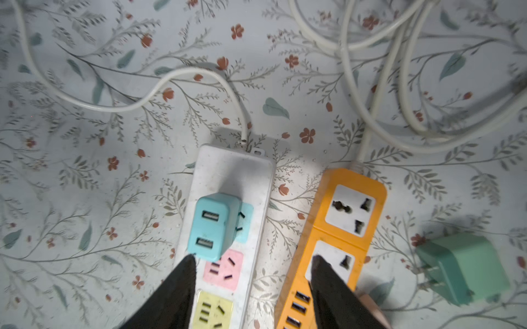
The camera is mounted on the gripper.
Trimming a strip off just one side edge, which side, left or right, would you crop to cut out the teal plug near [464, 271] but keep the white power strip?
right
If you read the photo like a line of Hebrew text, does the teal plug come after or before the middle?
before
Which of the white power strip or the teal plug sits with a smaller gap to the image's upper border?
the white power strip
